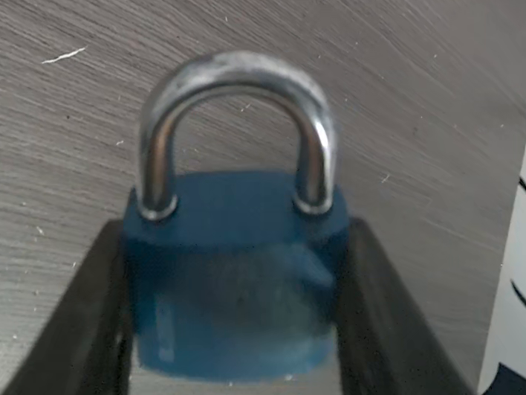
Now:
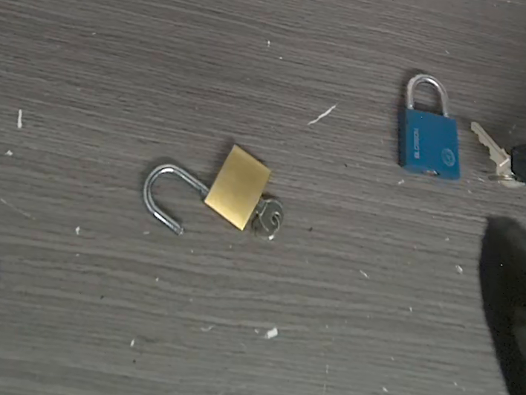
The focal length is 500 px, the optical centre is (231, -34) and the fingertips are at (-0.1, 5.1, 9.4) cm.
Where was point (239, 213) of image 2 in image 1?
out of view
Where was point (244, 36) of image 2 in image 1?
out of view
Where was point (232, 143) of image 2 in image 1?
out of view
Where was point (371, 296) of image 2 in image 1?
[37, 252]
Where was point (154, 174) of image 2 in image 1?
out of view
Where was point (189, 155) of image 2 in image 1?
out of view
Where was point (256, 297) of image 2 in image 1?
out of view
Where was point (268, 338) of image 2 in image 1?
out of view
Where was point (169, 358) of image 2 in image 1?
out of view
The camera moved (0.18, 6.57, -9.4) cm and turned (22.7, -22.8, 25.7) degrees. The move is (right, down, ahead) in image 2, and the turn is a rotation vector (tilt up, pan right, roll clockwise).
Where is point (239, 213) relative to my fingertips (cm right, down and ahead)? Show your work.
Match in image 1: out of view, so can't triangulate
Depth ≈ 28.3 cm
Right of the camera ≈ 0.5 cm
Down from the camera ≈ 13.1 cm
From the fingertips = (right, down, depth) − fingertips = (0.5, 13.1, 28.3) − (-0.1, 5.1, 9.4) = (0.6, 8.0, 18.9) cm
If I closed now, would that point be between the fingertips? no
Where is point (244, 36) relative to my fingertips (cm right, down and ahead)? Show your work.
Match in image 1: out of view, so can't triangulate
Depth ≈ 34.7 cm
Right of the camera ≈ 0.9 cm
Down from the camera ≈ 4.5 cm
From the fingertips = (right, down, depth) − fingertips = (0.9, 4.5, 34.7) − (-0.1, 5.1, 9.4) = (1.0, -0.6, 25.3) cm
If I closed now, would that point be between the fingertips? no
